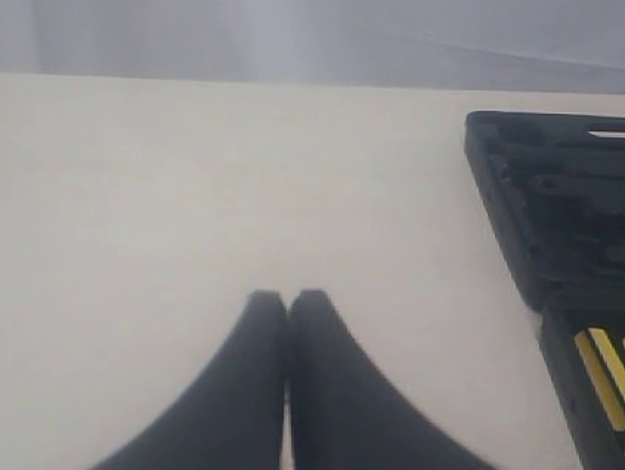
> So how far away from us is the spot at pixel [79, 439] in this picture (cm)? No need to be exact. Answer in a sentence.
It's 34 centimeters away.
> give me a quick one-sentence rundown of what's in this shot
Two dark gripper fingers reach over a pale tabletop, with an open black molded case holding something yellow partly in view on the right.
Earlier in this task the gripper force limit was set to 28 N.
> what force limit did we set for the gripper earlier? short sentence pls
The gripper force limit was set to 28 N.
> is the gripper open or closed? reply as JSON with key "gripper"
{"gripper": "closed"}
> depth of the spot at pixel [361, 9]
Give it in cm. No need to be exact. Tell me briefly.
About 99 centimeters.
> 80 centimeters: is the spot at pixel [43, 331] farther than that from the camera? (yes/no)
no
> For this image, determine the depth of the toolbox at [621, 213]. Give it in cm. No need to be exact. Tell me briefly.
46 centimeters or so.
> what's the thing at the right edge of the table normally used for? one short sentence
It looks like a molded case, normally used for storing and carrying tools or parts.
